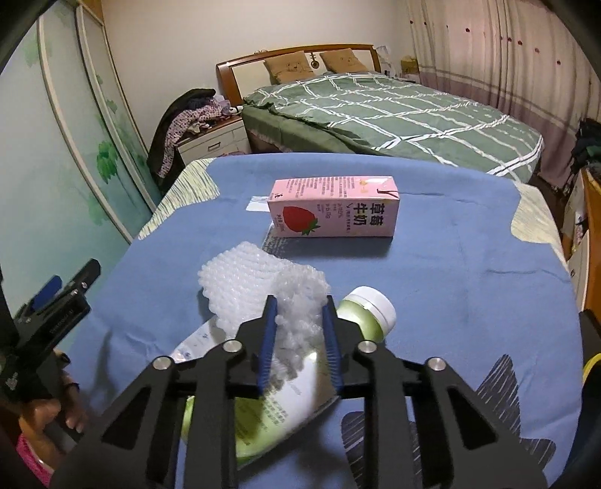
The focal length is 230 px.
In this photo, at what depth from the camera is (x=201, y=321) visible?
0.19 meters

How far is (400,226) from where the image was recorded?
0.22 meters

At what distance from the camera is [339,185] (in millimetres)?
204

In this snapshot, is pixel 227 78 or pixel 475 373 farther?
pixel 227 78

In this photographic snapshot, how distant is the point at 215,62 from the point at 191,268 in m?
2.19

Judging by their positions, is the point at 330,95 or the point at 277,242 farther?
the point at 330,95

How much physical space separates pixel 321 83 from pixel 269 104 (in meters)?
0.55

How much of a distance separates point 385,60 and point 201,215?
127.85 inches

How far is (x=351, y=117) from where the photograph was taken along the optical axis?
1005 millimetres

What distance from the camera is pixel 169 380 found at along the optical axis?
5.6 cm

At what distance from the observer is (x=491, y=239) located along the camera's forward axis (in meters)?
0.18

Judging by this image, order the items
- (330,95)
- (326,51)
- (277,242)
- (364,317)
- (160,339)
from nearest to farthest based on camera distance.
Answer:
(364,317) → (160,339) → (277,242) → (330,95) → (326,51)

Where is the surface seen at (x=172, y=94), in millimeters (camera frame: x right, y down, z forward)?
(-1111, -1338, 1492)

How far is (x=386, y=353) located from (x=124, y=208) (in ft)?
4.29

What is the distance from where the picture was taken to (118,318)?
200 mm

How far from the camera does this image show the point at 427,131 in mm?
805

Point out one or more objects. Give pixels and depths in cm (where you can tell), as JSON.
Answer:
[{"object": "white foam net sleeve", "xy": [259, 286]}, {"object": "blue cloth", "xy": [450, 286], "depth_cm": 16.6}, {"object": "white cap", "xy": [379, 305], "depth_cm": 13.3}, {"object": "pink strawberry milk carton", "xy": [334, 206], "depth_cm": 19.9}]

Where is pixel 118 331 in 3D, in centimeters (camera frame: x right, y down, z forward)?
(-20.3, 9.6, 18.8)
